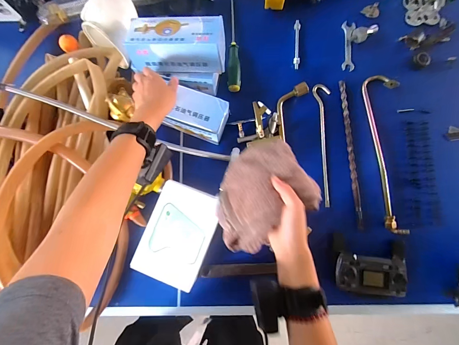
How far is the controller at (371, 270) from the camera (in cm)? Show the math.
Edges: (335, 268), (406, 268)
True size across the view ≈ 15.0 cm
Apparent size = 406 - 335 = 71 px
Focal length ≈ 260 px
Depth = focal length × true size / apparent size = 260 × 15.0 / 71 = 54.9 cm
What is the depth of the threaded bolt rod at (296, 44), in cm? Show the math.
Edges: (297, 19), (296, 70)
True size across the view ≈ 12.3 cm
Apparent size = √((297 - 296)² + (70 - 19)²) = 51 px
Depth = focal length × true size / apparent size = 260 × 12.3 / 51 = 62.7 cm
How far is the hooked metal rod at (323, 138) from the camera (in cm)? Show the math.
Edges: (325, 86), (325, 207)
True size across the view ≈ 28.2 cm
Apparent size = 207 - 86 = 121 px
Depth = focal length × true size / apparent size = 260 × 28.2 / 121 = 60.6 cm
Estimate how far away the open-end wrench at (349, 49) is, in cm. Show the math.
Edges: (346, 21), (344, 70)
True size across the view ≈ 12.0 cm
Apparent size = √((346 - 344)² + (70 - 21)²) = 49 px
Depth = focal length × true size / apparent size = 260 × 12.0 / 49 = 63.7 cm
